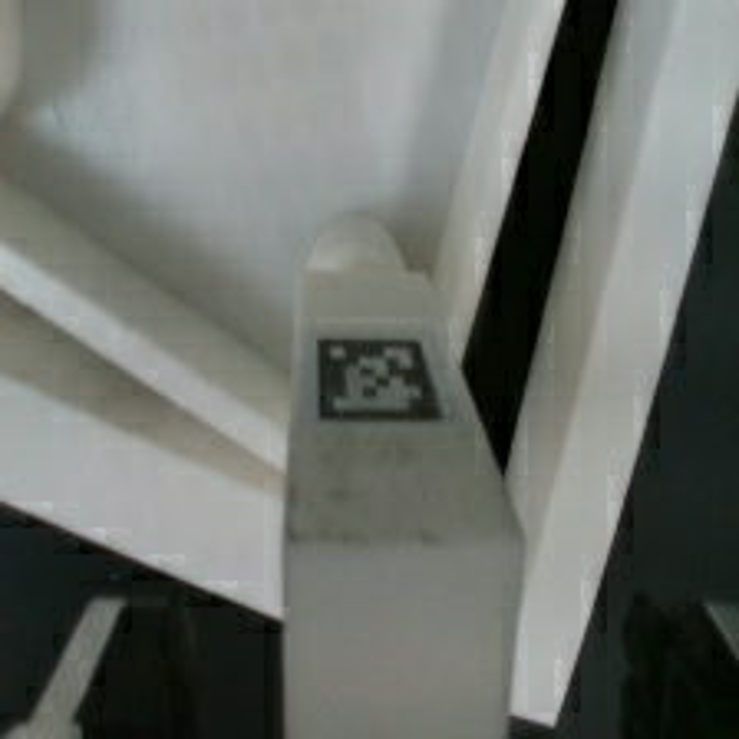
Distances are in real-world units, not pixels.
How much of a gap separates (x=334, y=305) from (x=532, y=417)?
7.8 cm

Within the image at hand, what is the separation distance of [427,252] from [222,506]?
0.07 m

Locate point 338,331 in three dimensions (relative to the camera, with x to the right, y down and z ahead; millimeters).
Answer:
(-7, -3, 100)

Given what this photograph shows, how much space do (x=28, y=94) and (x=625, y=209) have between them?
0.517 feet

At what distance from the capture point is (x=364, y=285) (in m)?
0.12

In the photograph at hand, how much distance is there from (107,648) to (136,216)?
9.3cm

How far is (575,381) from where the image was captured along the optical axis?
138 millimetres

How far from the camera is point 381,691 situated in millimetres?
65

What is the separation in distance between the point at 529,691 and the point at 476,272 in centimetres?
7.5

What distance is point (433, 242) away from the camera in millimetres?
155

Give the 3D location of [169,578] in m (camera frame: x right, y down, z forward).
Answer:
(-0.065, 0.038, 0.166)

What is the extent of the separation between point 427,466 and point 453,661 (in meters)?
0.01

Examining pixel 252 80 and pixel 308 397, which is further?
pixel 252 80

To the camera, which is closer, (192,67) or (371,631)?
(371,631)

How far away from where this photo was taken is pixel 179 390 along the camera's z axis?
132 mm

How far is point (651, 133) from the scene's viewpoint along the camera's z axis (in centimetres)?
12.6

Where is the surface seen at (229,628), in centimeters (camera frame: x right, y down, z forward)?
(-4.9, 5.0, 17.6)

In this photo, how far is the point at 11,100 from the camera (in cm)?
13.2

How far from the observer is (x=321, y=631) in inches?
2.47

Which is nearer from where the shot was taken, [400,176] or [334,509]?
[334,509]

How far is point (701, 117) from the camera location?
4.93 inches

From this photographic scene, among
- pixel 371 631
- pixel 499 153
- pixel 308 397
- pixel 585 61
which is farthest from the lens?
pixel 585 61

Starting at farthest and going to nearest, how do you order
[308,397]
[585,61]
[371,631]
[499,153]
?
[585,61], [499,153], [308,397], [371,631]
